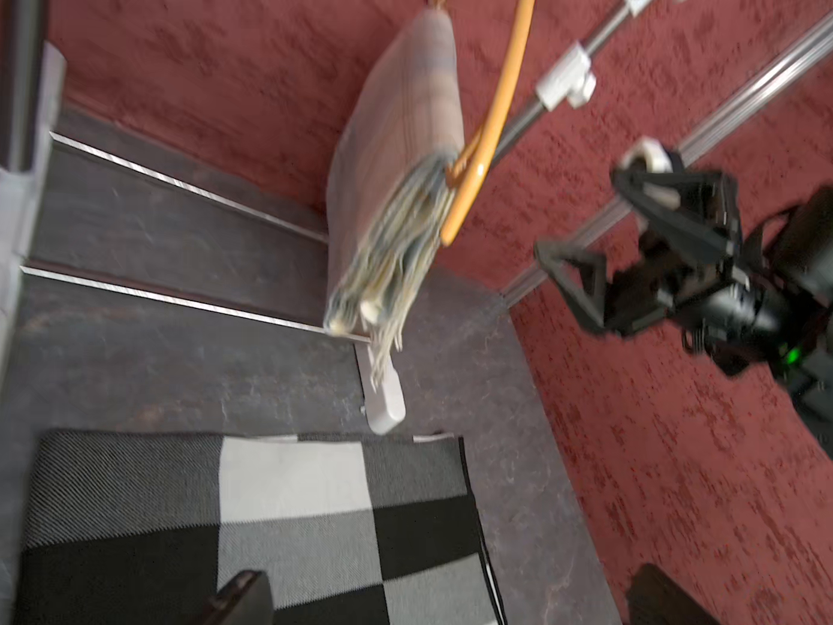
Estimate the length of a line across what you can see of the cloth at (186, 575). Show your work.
Actual span ~ 45.9 cm
Opposite edges: (20, 575), (492, 575)
Span in the image = 492 - 20 = 472 px
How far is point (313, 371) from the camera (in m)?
0.515
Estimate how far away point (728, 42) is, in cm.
64.7
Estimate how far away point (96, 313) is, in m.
0.376
